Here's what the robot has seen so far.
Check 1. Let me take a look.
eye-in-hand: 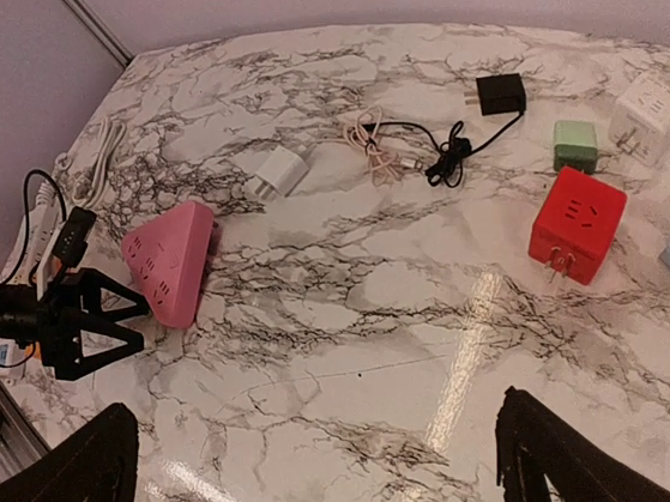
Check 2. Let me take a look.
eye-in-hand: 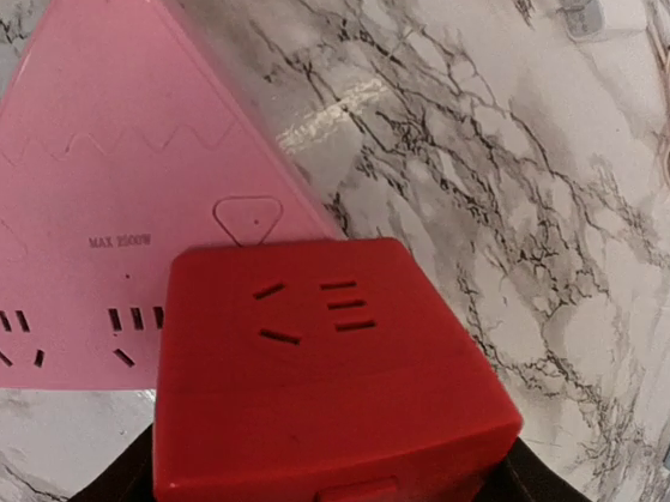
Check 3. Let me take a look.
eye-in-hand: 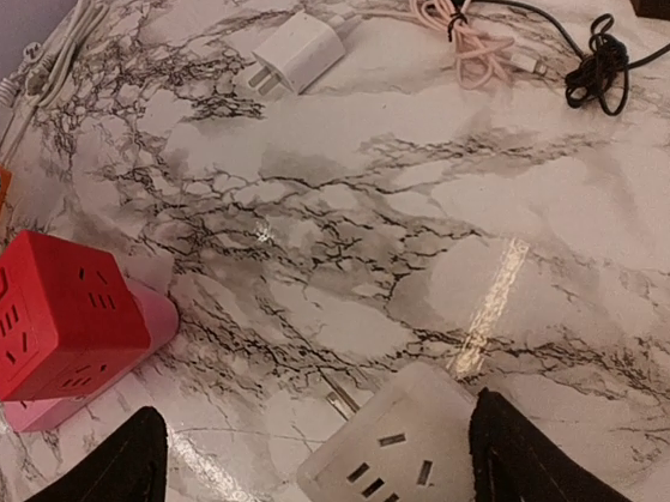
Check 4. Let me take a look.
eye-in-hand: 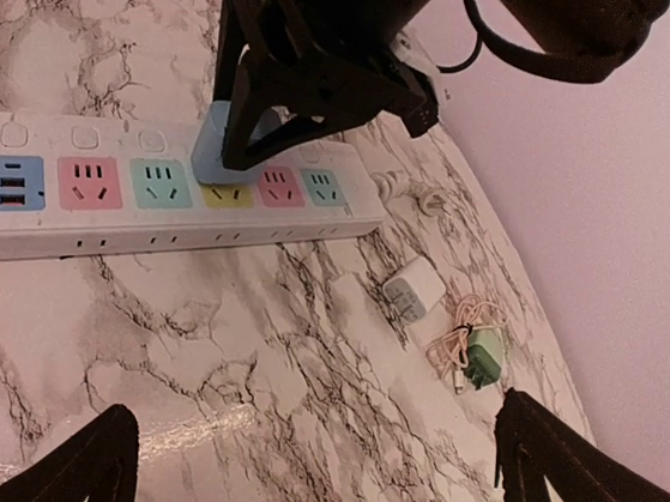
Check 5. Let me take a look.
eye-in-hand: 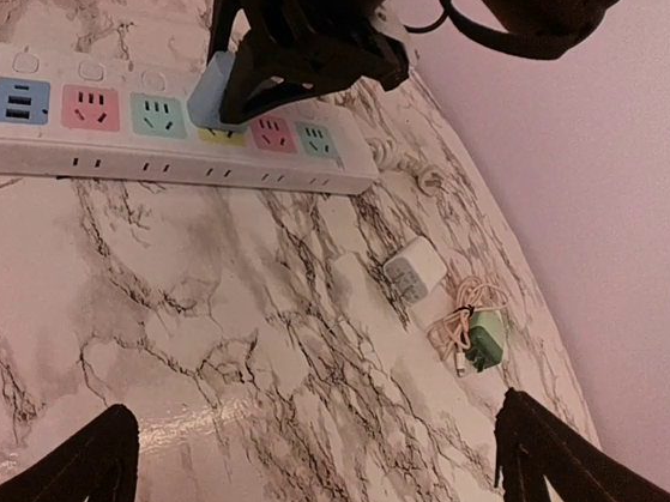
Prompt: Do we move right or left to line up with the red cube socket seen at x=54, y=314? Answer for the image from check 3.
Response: Left

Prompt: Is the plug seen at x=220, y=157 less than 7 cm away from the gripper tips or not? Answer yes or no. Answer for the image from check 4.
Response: No

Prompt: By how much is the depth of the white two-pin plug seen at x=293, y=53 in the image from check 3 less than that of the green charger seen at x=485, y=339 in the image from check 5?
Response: 9.0 cm

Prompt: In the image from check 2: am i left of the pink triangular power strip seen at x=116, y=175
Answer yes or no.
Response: No

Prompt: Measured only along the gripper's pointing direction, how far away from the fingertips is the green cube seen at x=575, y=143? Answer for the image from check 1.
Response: 24.9 cm

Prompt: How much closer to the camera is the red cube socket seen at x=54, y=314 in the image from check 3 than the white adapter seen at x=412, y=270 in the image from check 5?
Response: 17.4 cm

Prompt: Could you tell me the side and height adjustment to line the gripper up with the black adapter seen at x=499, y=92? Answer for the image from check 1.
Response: Right by 19.2 cm, then up by 4.0 cm

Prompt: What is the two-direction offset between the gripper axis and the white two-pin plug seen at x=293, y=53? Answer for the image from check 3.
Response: Left by 0.8 cm, then up by 7.5 cm

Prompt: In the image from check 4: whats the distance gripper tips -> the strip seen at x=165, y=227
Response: 14.9 cm

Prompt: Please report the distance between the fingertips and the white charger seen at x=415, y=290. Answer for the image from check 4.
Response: 23.4 cm

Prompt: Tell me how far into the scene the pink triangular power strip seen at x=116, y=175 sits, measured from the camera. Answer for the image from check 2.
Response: 8.8 cm

